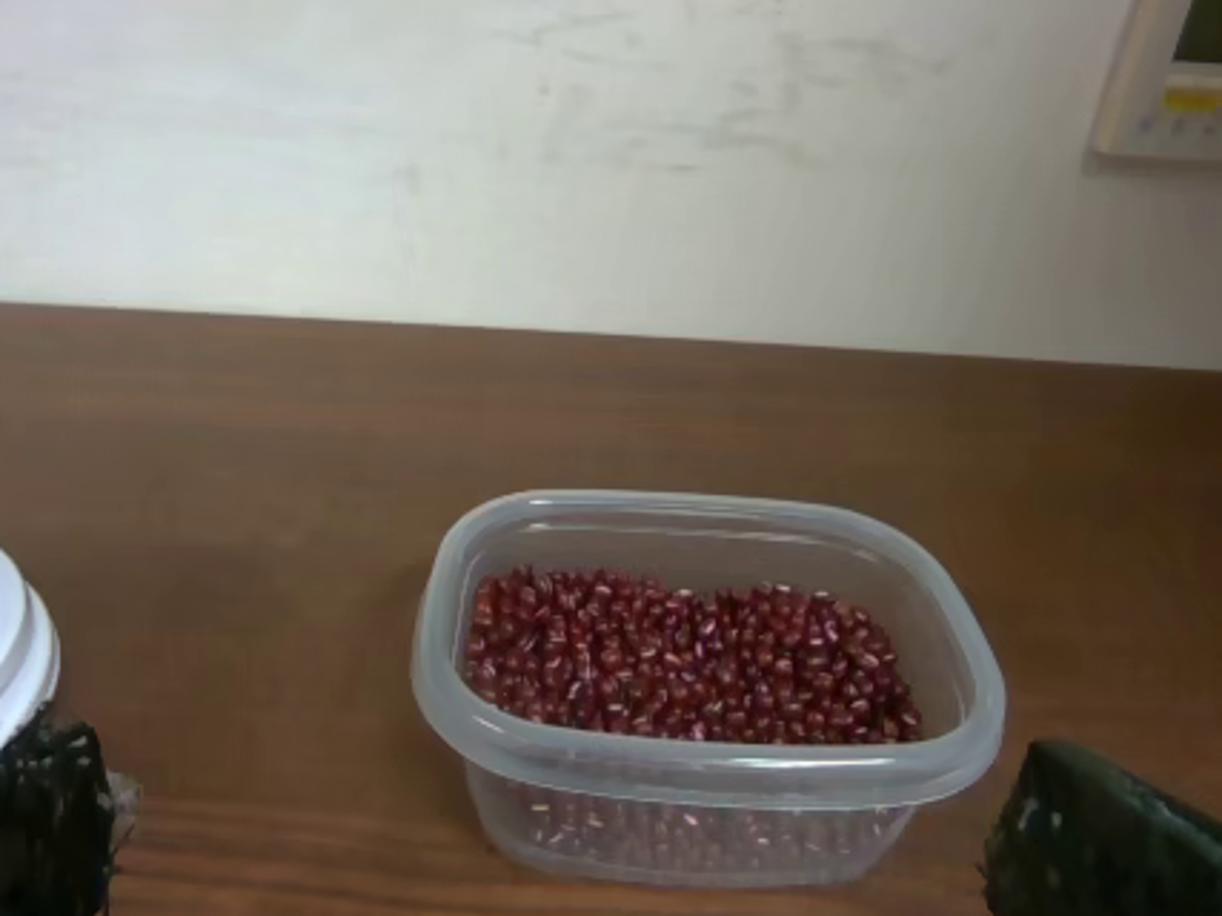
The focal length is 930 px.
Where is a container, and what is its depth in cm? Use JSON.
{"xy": [622, 808], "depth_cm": 24.1}
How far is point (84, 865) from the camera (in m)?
0.093
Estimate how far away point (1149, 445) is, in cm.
53.8
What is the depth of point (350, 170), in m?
0.575
